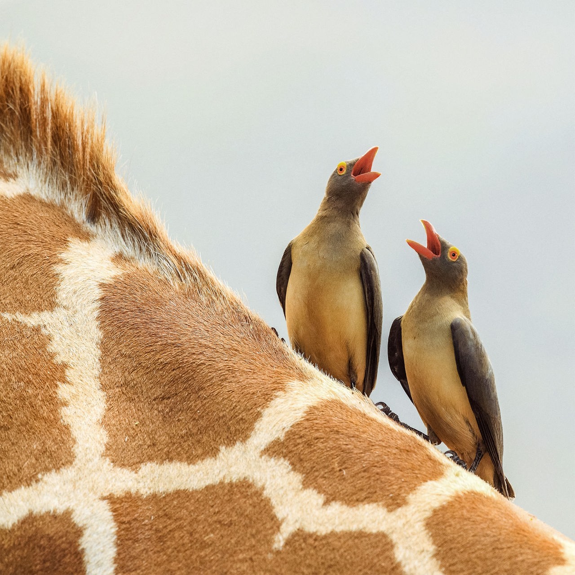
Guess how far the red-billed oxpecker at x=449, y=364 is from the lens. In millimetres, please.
585 mm.
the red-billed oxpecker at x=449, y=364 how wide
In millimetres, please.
59 mm.
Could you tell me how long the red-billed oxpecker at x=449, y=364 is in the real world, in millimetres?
185 mm.
